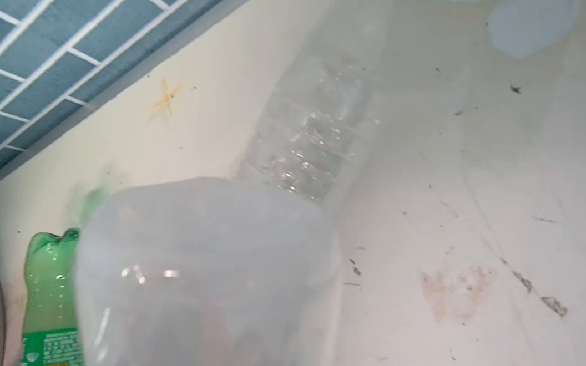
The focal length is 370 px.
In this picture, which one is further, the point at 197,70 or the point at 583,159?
the point at 197,70

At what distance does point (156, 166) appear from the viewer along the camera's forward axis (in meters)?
0.295

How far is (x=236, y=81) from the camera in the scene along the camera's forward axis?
0.277m

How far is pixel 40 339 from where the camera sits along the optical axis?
0.233 meters

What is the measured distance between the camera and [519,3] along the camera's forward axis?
0.217m

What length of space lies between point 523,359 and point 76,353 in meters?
0.253

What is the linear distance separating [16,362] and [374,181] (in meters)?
0.371

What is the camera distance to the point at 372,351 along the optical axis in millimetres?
216

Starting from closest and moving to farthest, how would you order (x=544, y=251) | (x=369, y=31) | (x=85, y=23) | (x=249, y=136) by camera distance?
(x=544, y=251) < (x=369, y=31) < (x=249, y=136) < (x=85, y=23)

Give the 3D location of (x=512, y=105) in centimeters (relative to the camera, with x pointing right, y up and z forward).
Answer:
(10.3, 3.7, 21.1)

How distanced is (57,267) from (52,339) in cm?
4.6

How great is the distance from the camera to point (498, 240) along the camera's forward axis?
20.4 centimetres

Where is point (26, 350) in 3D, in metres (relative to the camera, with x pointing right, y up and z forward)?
(-0.185, -0.111, 0.233)

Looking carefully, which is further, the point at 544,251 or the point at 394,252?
the point at 394,252

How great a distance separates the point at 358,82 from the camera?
0.794ft

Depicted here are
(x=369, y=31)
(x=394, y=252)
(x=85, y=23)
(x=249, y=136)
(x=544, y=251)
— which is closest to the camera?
(x=544, y=251)

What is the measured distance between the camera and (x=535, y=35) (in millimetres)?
212

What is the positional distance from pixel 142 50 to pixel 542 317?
34.0 centimetres

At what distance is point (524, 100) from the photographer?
210mm

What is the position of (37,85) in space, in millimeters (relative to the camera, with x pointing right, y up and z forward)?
(-258, 92, 329)

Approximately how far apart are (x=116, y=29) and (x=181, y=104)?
0.313 feet

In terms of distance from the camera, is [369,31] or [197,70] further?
[197,70]

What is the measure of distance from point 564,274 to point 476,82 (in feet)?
0.298
